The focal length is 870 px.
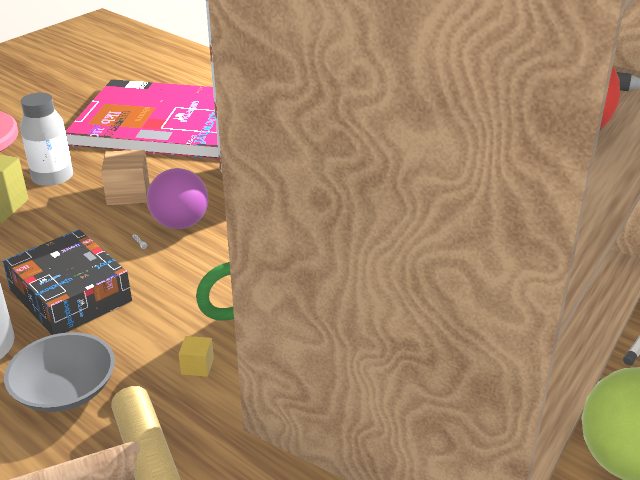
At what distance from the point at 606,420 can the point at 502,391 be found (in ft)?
0.409

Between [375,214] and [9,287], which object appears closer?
[375,214]

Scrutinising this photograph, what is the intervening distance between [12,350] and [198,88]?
0.453m

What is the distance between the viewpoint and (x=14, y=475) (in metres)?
0.585

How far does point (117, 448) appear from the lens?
0.571 metres

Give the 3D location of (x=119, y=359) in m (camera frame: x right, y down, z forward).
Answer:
(-0.156, 0.093, 0.677)

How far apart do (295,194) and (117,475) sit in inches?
9.07

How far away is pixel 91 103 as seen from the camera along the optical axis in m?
1.008

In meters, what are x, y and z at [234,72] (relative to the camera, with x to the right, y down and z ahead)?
(-0.044, -0.087, 0.452)

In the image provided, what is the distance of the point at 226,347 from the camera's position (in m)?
0.688

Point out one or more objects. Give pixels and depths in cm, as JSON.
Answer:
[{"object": "bottle", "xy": [45, 140], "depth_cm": 86.0}, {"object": "ball", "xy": [177, 198], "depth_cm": 78.6}]

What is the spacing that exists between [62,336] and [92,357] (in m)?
0.029

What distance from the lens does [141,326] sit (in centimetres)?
70.9

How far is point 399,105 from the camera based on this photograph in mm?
408

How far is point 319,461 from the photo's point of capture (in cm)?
58.6

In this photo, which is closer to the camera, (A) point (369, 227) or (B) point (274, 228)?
(A) point (369, 227)

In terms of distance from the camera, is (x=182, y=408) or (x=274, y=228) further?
(x=182, y=408)

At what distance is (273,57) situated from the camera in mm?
433
